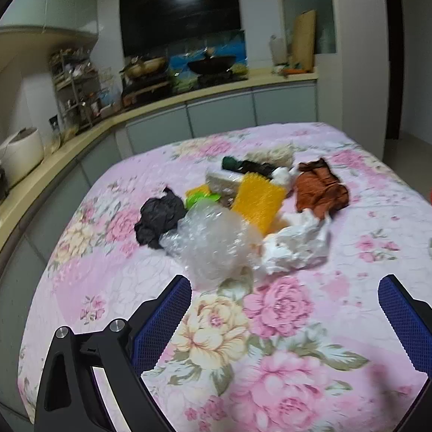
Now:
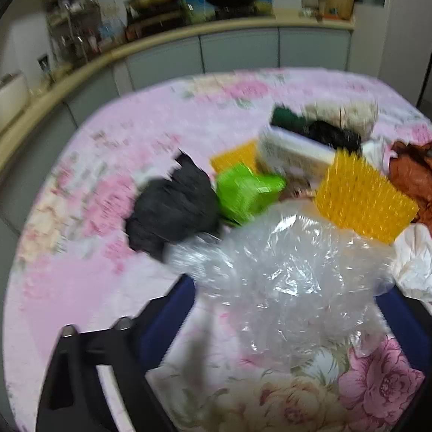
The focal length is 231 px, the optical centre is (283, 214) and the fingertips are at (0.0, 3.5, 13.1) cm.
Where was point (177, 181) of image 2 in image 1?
[164, 199]
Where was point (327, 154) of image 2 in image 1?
[239, 177]
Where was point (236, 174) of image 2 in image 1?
[196, 196]
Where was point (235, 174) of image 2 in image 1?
[195, 196]
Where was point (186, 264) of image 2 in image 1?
[167, 241]
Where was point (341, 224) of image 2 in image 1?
[244, 213]
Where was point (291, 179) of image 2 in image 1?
[225, 195]
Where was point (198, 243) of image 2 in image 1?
[173, 231]
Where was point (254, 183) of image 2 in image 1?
[203, 199]
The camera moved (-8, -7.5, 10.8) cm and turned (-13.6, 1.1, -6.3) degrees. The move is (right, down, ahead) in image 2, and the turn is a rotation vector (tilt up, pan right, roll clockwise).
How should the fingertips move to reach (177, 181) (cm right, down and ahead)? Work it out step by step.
Match in image 1: (164, 199)
Lens distortion: large, but it mostly cancels out here
With the camera's turn undone = (164, 199) rotated by (13.6, -1.1, 6.3) degrees = (158, 127)
Parallax in y = 127 − 181 = -54 px
Pixels from centre = 127 − 214 = -87 px
Depth = (focal length × move down − pixels from centre × move ahead) / parallax = (231 × (-7.5) − (-87) × 10.8) / (-54) = (-1732.5 − (-939.6)) / (-54) = -792.9 / (-54) = 14.7 cm
Right of the camera ≈ -7.3 cm
Down from the camera ≈ -2.3 cm
From the fingertips = (right, down, depth) − fingertips = (-7.3, -2.3, 14.7) − (0.0, 3.5, 13.1) = (-7.3, -5.8, 1.6) cm
Between the fingers? no
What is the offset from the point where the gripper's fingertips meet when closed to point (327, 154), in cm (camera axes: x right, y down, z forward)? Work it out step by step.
Match in image 1: (239, 177)
Lens distortion: small
With the camera's turn undone = (239, 177) rotated by (13.6, -1.1, 6.3) degrees = (239, 112)
Parallax in x = 239 − 327 = -88 px
Pixels from centre = 239 − 283 = -44 px
Depth = (focal length × move right − pixels from centre × move ahead) / parallax = (231 × (-8) − (-44) × 10.8) / (-88) = (-1848 − (-475.2)) / (-88) = -1372.8 / (-88) = 15.6 cm
Right of the camera ≈ 3.1 cm
Down from the camera ≈ -4.2 cm
From the fingertips = (right, down, depth) − fingertips = (3.1, -4.2, 15.6) − (0.0, 3.5, 13.1) = (3.1, -7.7, 2.5) cm
Between the fingers? no
